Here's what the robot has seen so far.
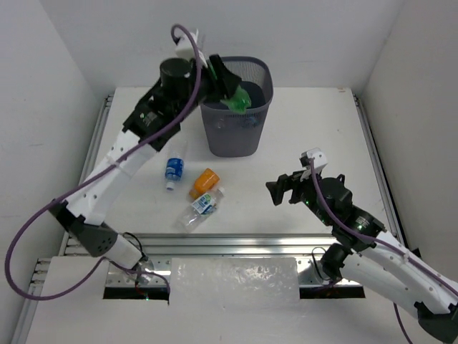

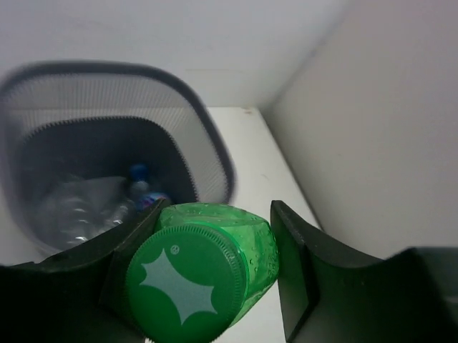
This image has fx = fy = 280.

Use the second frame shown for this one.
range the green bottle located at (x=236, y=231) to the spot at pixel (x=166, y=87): 380 millimetres.
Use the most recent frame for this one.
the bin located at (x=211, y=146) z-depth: 417 millimetres.
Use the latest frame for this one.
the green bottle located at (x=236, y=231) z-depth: 87 millimetres.
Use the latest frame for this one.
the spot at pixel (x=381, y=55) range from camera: 647 millimetres.
